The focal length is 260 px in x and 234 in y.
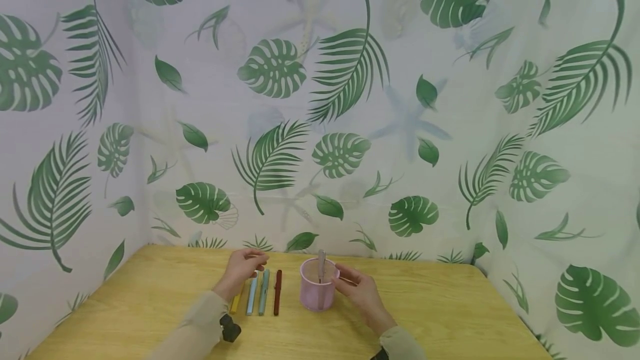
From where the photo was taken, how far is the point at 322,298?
0.600 metres

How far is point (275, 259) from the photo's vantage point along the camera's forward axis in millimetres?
747

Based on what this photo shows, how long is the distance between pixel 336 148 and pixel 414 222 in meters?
0.331

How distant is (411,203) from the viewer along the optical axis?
0.703 m

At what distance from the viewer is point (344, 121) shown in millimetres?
616

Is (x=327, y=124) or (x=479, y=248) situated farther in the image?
(x=479, y=248)

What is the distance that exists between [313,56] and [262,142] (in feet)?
0.802

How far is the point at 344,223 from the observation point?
0.732 meters

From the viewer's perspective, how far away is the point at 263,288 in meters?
0.637

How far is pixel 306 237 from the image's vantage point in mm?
756

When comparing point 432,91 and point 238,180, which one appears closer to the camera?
point 432,91

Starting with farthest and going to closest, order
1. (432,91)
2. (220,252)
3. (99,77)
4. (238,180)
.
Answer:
(220,252)
(238,180)
(432,91)
(99,77)

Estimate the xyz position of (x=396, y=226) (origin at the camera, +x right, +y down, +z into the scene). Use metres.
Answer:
(0.242, 0.149, 0.735)

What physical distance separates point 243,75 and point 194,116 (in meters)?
0.162

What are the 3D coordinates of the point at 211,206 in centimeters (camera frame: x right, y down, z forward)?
(-27.7, 8.4, 71.6)

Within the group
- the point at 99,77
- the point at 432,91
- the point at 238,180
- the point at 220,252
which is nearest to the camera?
the point at 99,77

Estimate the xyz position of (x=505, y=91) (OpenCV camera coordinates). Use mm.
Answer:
(427, -214, 569)

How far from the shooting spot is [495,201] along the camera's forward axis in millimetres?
703

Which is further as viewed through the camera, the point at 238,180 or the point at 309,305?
the point at 238,180

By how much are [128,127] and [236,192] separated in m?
0.307

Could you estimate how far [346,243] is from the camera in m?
0.760

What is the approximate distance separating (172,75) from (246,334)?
632 mm

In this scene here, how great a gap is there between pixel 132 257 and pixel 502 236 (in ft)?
3.246
